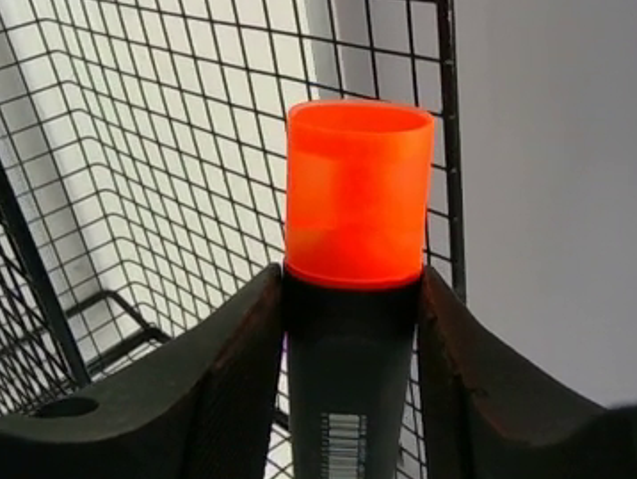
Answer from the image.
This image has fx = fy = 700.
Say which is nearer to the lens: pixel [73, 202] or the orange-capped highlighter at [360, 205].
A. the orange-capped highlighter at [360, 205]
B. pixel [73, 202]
A. the orange-capped highlighter at [360, 205]

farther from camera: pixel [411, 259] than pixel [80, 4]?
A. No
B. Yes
A. No

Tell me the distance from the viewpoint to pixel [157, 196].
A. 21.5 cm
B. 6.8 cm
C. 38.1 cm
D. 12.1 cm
C. 38.1 cm

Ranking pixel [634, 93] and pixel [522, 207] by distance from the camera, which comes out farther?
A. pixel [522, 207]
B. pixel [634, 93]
A. pixel [522, 207]

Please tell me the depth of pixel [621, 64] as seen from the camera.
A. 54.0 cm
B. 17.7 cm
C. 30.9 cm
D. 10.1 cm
C. 30.9 cm

